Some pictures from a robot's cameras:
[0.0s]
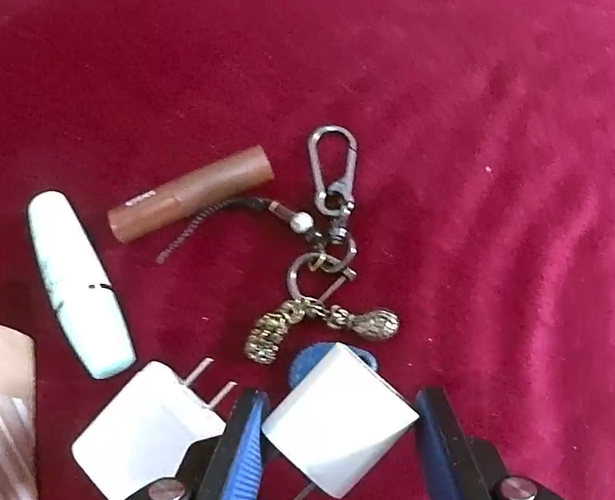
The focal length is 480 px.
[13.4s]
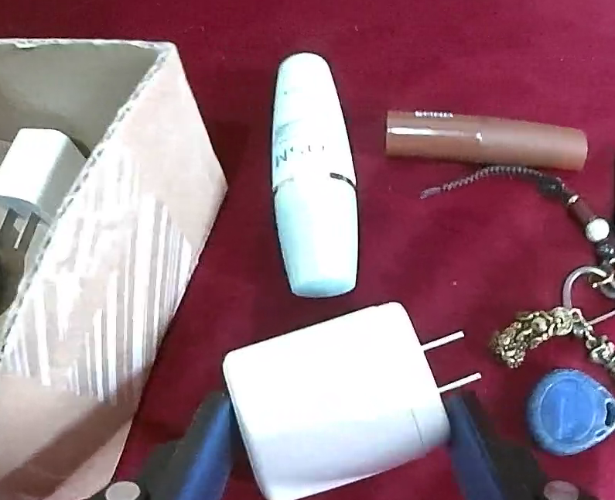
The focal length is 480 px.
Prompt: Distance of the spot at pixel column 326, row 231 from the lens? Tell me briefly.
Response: Approximately 5.5 inches.

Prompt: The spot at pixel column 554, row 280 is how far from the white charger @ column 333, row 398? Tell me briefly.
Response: Just about 3.4 inches.

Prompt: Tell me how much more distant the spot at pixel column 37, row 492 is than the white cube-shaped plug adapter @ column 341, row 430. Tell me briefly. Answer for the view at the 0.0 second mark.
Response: Around 2.6 inches, I think.

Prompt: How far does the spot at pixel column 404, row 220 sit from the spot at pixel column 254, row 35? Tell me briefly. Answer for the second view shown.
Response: Roughly 4.4 inches.

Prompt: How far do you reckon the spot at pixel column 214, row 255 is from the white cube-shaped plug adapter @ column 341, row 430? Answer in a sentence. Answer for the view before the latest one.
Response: My estimate is 4.7 inches.

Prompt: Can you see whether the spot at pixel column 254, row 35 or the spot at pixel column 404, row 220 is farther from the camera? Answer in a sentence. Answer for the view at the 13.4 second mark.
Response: The spot at pixel column 254, row 35 is the more distant one.

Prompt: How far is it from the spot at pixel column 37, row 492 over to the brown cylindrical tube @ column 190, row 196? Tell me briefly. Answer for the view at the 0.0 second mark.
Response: ~5.9 inches

